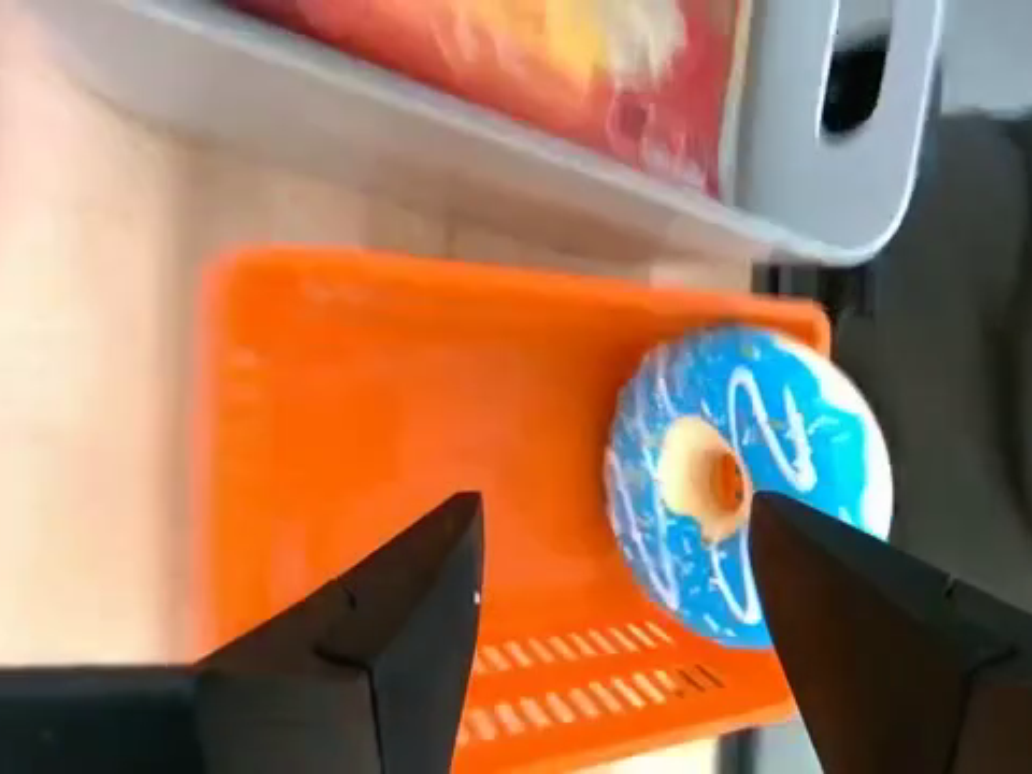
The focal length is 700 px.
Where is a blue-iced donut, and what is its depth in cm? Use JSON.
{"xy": [734, 394], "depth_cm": 16.6}
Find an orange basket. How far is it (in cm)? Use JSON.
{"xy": [413, 377], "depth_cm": 19.3}
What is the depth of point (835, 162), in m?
0.181
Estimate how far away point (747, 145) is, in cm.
19.7
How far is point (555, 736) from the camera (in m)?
0.166
